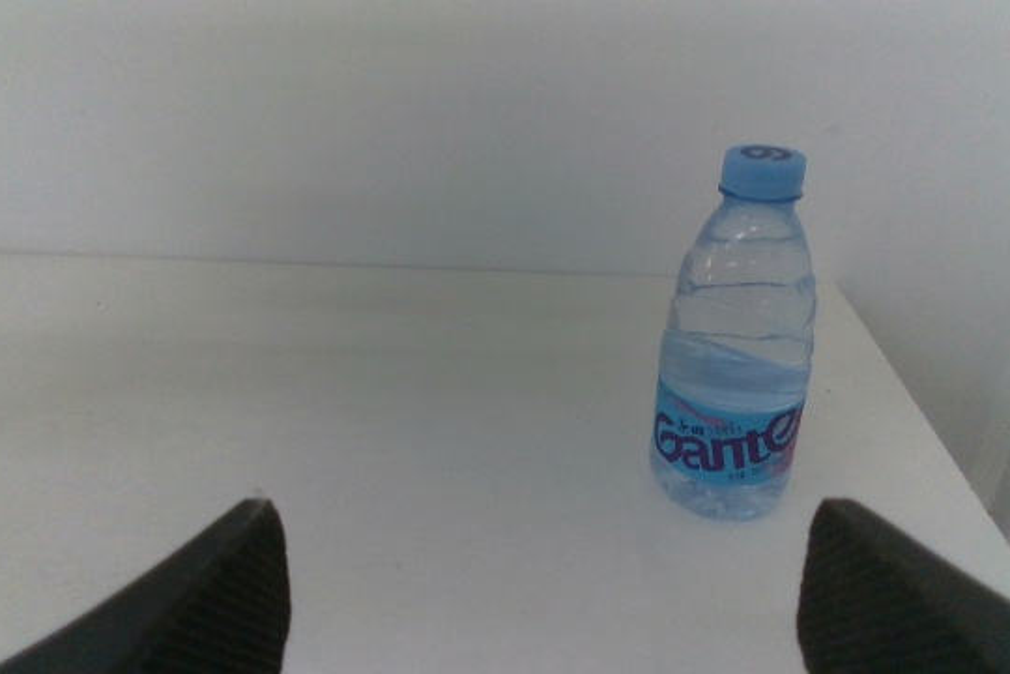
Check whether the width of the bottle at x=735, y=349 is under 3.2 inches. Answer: Yes
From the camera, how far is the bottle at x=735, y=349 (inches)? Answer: About 13.9 inches
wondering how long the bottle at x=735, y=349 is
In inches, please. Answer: About 6.5 inches
